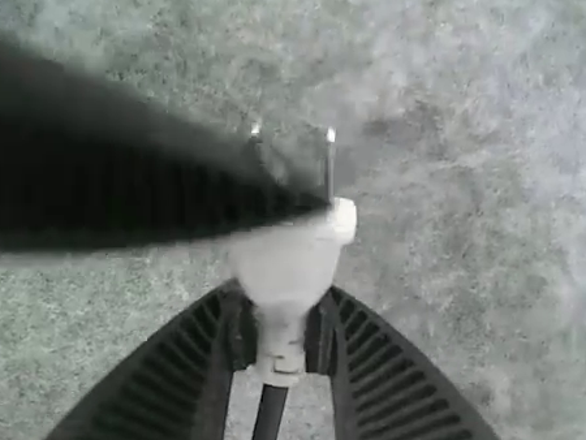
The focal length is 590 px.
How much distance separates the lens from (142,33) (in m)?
0.202

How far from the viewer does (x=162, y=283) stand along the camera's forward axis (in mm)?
209

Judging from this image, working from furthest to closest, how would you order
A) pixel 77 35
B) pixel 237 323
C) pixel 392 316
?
pixel 392 316 > pixel 77 35 > pixel 237 323

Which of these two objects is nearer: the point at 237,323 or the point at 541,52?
the point at 237,323

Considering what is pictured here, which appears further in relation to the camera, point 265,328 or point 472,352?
point 472,352

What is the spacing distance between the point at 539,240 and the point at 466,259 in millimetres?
33

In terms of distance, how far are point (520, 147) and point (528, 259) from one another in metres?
0.045

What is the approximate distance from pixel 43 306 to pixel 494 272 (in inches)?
6.49

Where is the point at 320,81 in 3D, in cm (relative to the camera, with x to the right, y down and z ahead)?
(1.0, -5.1, 21.4)

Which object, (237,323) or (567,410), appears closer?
(237,323)

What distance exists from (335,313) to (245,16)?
0.127 meters

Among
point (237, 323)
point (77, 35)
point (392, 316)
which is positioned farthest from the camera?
point (392, 316)

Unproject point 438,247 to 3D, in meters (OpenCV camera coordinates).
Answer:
(0.056, 0.011, 0.225)

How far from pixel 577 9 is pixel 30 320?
23.5 cm

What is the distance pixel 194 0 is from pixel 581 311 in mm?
193

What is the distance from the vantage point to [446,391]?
9.6cm

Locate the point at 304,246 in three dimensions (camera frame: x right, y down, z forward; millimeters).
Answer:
(2, 5, 110)

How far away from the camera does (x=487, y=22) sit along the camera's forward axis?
0.733 ft

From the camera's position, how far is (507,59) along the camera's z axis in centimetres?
22.6

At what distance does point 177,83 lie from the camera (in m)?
0.205

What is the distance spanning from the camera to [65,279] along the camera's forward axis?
0.203m

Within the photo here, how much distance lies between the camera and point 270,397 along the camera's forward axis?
5.13 inches

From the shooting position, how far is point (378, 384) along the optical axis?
0.101 meters
